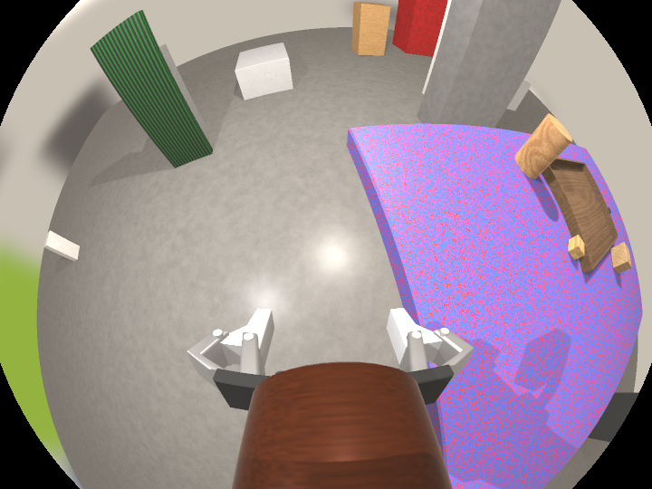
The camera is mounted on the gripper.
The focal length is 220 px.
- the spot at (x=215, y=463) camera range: 63 cm
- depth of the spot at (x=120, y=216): 119 cm
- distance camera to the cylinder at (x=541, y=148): 14 cm
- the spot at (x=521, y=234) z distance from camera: 15 cm
